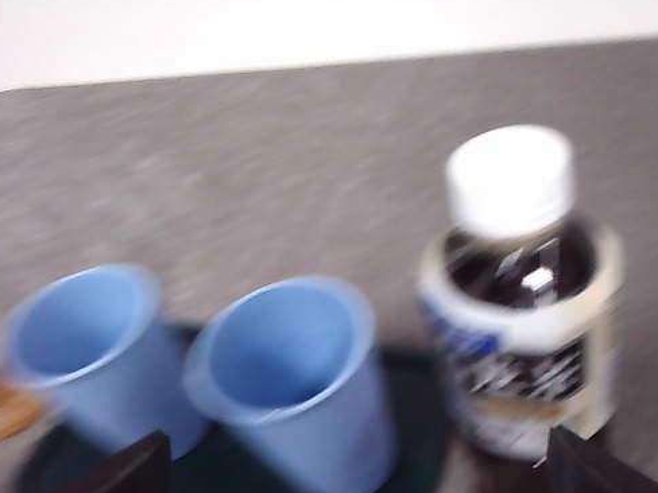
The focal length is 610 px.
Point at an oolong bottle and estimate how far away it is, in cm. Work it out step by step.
Pixel: (522, 332)
Edges: (417, 282), (614, 300)
Span in the image = √((614 − 417)² + (300 − 282)²) = 198 px
Actual span ≈ 6.0 cm
Distance from the camera = focal length × actual span ÷ span in the image = 610 × 6.0 ÷ 198 = 18.5 cm
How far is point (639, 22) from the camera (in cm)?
59.2
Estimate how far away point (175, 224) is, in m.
0.560
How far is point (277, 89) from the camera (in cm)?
71.1
